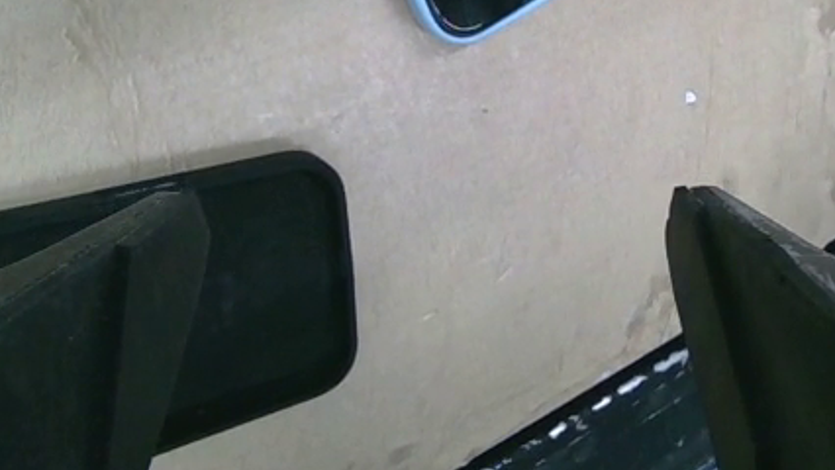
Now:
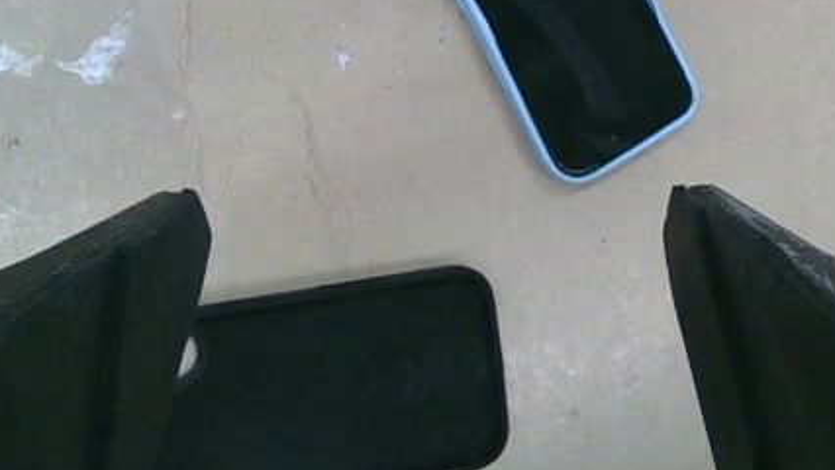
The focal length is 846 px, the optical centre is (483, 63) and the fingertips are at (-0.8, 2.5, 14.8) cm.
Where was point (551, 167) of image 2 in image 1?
[429, 21]
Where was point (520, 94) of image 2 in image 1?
out of view
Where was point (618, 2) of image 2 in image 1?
out of view
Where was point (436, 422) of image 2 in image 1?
[262, 343]
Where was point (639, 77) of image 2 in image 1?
out of view
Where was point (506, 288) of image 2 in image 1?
[359, 175]
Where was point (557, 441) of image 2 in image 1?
[412, 345]
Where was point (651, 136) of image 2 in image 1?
out of view
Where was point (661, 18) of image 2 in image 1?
out of view
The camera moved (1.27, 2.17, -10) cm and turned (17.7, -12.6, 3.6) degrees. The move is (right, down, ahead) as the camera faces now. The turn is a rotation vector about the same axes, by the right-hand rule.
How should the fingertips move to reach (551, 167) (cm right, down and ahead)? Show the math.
Match in image 1: (429, 21)
Lens distortion: small
With the camera's turn undone = (429, 21) rotated by (-17.7, 12.6, -3.6) degrees = (625, 287)
Shift in y = 287 − 167 = 120 px
Pixels from centre = 287 − 63 = 224 px
Depth = (focal length × move down − pixels from centre × move ahead) ÷ shift = (846 × 2.17 − 224 × (-10)) ÷ 120 = (1835.82 − (-2240)) ÷ 120 = 4075.82 ÷ 120 = 34.0 cm
Right of the camera = (x − centre x) × depth ÷ focal length = (551 − 483) × 34.0 ÷ 846 = 2.7 cm
Down from the camera = (y − centre y) × depth ÷ focal length = (167 − 63) × 34.0 ÷ 846 = 4.2 cm
From the fingertips = (right, down, depth) − fingertips = (2.7, 4.2, 34.0) − (-0.8, 2.5, 14.8) = (3.5, 1.7, 19.2) cm
Is that point where the fingertips would close? no
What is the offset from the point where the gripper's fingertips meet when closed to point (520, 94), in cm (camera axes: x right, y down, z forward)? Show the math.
Match in image 1: out of view, so can't triangulate
Estimated depth ≈ 33.3 cm
Right of the camera = (x − centre x) × depth ÷ focal length = (520 − 483) × 33.3 ÷ 846 = 1.5 cm
Down from the camera = (y − centre y) × depth ÷ focal length = (94 − 63) × 33.3 ÷ 846 = 1.2 cm
From the fingertips = (right, down, depth) − fingertips = (1.5, 1.2, 33.3) − (-0.8, 2.5, 14.8) = (2.3, -1.3, 18.5) cm
Is that point where the fingertips would close? no
